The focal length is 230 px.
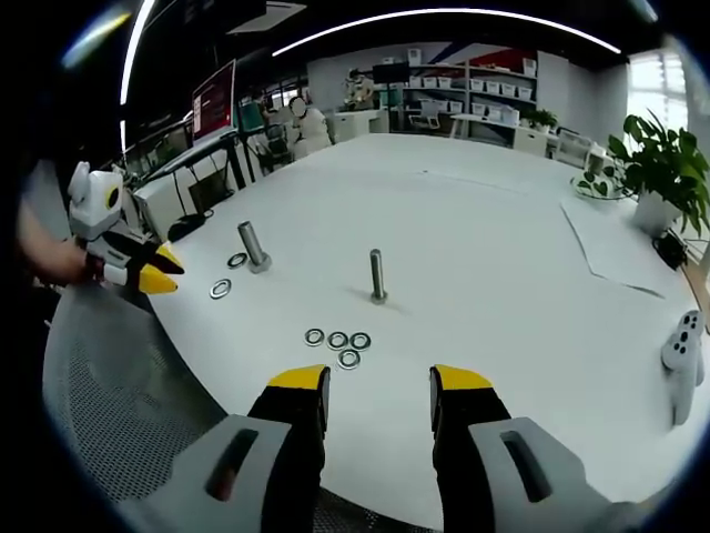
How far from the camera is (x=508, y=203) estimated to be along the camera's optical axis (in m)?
0.388

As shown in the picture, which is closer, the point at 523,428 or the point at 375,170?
the point at 523,428

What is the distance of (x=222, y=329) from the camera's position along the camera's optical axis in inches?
8.67

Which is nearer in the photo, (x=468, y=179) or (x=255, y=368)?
(x=255, y=368)

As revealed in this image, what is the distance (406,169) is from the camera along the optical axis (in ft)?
1.843

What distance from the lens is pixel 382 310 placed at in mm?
228

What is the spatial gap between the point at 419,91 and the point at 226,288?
18.078 feet

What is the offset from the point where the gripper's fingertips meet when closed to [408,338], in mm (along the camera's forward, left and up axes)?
(74, -23, -10)

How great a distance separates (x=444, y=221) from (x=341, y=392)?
0.932 feet

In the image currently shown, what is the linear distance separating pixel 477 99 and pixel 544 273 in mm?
5194

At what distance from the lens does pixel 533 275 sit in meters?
0.241

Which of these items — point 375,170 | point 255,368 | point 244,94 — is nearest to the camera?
point 255,368

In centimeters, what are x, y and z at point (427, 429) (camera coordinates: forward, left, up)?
(13.7, -4.2, -12.0)

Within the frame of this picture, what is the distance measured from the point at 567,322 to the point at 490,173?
46.6 cm

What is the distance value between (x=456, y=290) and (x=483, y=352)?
78 mm

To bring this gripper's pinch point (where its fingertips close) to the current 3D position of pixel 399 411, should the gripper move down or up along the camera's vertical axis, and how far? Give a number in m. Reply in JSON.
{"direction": "down", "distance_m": 0.055}

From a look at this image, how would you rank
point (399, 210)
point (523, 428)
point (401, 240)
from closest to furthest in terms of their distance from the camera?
point (523, 428), point (401, 240), point (399, 210)

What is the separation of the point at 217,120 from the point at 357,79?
445.8 centimetres

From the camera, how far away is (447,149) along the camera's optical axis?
73.4 centimetres

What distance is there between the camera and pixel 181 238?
41.8 cm

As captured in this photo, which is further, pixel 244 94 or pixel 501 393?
pixel 244 94

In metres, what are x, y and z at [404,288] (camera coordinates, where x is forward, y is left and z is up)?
(0.249, -0.036, -0.025)

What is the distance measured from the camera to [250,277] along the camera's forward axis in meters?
0.286

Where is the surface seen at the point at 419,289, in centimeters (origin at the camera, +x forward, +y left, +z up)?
(24.6, -5.3, -2.6)

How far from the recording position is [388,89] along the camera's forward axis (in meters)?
3.165

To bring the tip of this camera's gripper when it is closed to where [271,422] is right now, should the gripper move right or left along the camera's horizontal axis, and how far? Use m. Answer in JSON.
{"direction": "left", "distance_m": 0.043}

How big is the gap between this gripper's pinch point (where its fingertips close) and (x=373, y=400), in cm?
5.9
